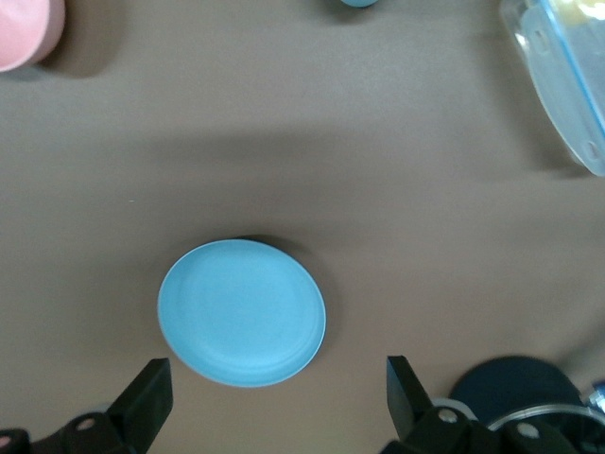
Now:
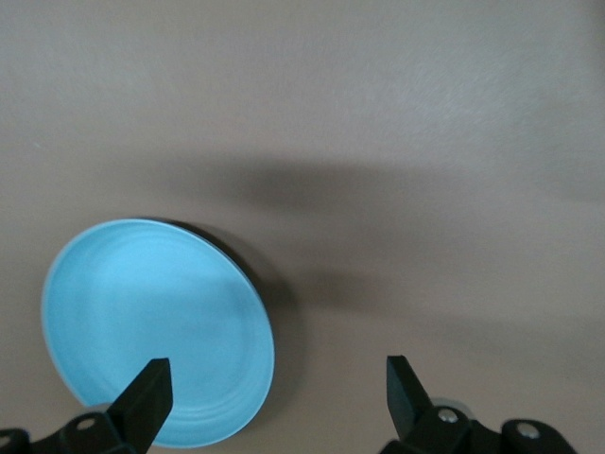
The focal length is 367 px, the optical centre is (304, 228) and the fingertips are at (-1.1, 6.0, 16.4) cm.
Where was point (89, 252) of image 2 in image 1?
[181, 272]
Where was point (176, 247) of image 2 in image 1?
[238, 253]
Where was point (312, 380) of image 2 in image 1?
[349, 316]
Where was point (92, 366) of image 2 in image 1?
[192, 345]
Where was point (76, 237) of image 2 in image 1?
[171, 268]
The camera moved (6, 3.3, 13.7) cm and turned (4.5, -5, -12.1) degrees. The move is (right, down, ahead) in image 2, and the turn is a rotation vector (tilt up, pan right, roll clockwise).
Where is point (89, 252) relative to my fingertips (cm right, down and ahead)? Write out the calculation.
Match in image 1: (181, 272)
Lens distortion: small
Corrected for the turn = (181, 272) rotated by (-4.5, 5, 12.1) degrees = (205, 277)
Shift in x = 205 − 89 = 116 px
Pixels from centre = 205 − 304 = -99 px
Depth = (focal length × move right − pixels from centre × move ahead) / shift = (367 × 6 − (-99) × 13.7) / 116 = (2202 − (-1356.3)) / 116 = 3558.3 / 116 = 30.7 cm
Right of the camera ≈ -18.2 cm
Down from the camera ≈ 2.0 cm
From the fingertips = (right, down, depth) − fingertips = (-18.2, 2.0, 30.7) − (-1.1, 6.0, 16.4) = (-17.1, -4.0, 14.3) cm
Between the fingers? no
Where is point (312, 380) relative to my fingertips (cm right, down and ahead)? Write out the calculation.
Match in image 1: (349, 316)
Lens distortion: small
Corrected for the turn = (349, 316) rotated by (-4.5, 5, 12.1) degrees = (360, 360)
Shift in x = 360 − 312 = 48 px
Pixels from centre = 360 − 304 = 56 px
Depth = (focal length × move right − pixels from centre × move ahead) / shift = (367 × 6 − 56 × 13.7) / 48 = (2202 − 767.2) / 48 = 1434.8 / 48 = 29.9 cm
Right of the camera = (x − centre x) × depth / focal length = (312 − 304) × 29.9 / 367 = 0.7 cm
Down from the camera = (y − centre y) × depth / focal length = (380 − 228) × 29.9 / 367 = 12.4 cm
From the fingertips = (right, down, depth) − fingertips = (0.7, 12.4, 29.9) − (-1.1, 6.0, 16.4) = (1.8, 6.4, 13.5) cm
Between the fingers? no
